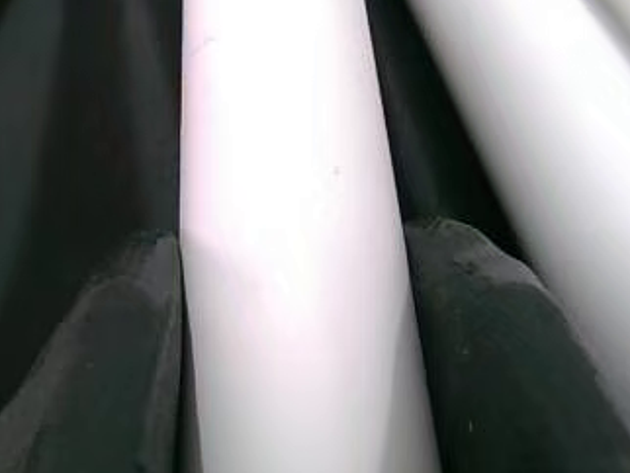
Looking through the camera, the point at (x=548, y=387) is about 6 centimetres away.
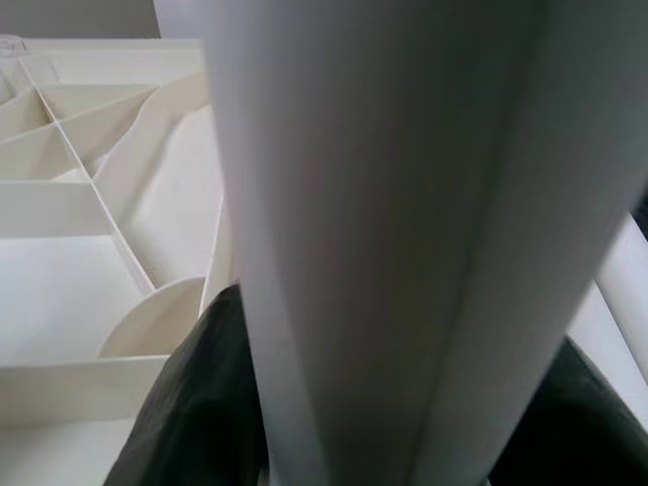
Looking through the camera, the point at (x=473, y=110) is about 4 centimetres away.
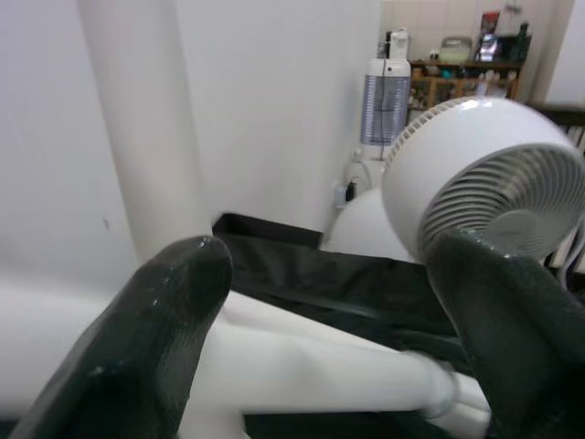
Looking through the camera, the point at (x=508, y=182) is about 49 centimetres away.
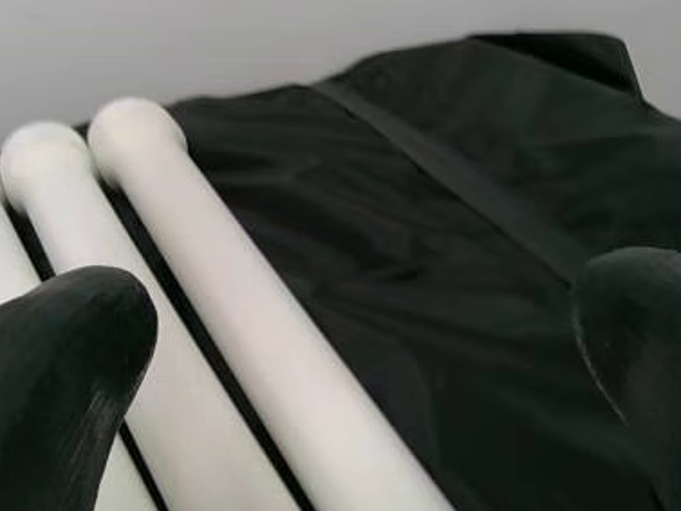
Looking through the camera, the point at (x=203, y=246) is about 23 centimetres away.
